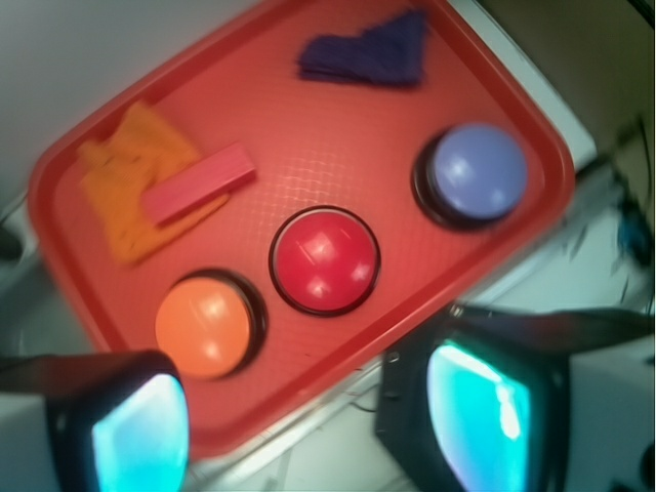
Tell me if the block would slide into a 10 mm opening without touching the sides.
no
Would the red button make it through a 30 mm-wide passage?
no
How long do you think the block is? Answer in mm.
96 mm
How far is the red button at (325, 259) from the block at (199, 182)? Answer in mm.
121 mm
